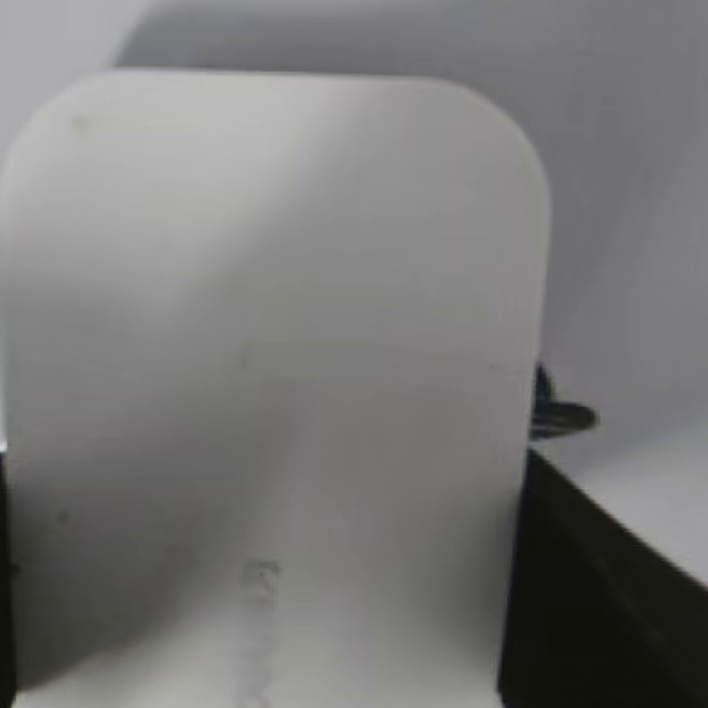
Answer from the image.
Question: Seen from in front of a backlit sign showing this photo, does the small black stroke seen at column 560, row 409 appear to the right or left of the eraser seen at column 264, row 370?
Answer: right

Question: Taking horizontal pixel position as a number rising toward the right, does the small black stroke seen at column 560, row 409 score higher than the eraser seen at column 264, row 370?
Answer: yes

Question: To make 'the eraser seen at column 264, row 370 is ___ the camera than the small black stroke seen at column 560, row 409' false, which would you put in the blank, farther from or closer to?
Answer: farther from

